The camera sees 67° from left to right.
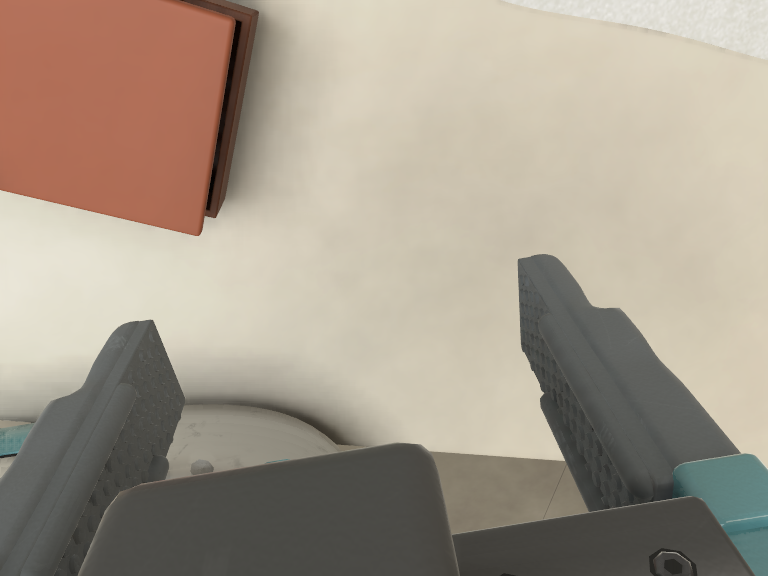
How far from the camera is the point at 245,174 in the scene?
1.049 ft

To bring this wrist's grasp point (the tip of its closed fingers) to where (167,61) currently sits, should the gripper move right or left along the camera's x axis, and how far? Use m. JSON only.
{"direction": "left", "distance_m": 0.077}

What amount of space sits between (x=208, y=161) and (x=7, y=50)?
85 millimetres

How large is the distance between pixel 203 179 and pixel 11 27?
9.0 centimetres

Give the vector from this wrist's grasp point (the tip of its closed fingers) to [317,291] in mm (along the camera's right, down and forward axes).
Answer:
(-30, -10, 201)

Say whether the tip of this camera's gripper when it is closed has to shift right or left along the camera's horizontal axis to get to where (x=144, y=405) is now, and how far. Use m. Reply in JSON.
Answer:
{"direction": "left", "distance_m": 0.045}

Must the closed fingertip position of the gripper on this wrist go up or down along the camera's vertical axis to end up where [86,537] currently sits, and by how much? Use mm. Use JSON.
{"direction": "down", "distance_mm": 34}

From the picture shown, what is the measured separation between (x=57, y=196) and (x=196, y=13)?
0.106 metres

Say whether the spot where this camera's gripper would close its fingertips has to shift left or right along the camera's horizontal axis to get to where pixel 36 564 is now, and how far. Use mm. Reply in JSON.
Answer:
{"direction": "left", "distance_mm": 42}

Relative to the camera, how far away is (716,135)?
328 mm

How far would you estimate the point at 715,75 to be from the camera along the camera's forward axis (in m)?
0.312

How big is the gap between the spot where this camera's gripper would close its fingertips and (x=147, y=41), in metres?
0.156

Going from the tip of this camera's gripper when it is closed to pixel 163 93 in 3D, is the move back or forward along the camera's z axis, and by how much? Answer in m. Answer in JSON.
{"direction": "forward", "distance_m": 0.085}

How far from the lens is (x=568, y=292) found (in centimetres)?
13.1

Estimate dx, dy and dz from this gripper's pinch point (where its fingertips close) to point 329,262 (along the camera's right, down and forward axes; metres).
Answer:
(-0.022, -0.027, 0.192)

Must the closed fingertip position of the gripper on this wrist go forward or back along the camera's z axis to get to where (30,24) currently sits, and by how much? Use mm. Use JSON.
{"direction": "forward", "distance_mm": 69}

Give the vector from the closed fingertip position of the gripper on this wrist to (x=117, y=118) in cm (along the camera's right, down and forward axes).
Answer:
(-10.2, -8.4, 8.9)

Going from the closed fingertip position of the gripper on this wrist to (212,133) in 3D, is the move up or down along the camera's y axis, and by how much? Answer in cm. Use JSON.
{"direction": "up", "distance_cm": 7.9}

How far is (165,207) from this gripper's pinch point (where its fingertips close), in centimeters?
15.2

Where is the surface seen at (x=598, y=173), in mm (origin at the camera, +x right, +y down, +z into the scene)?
(123, -66, 334)
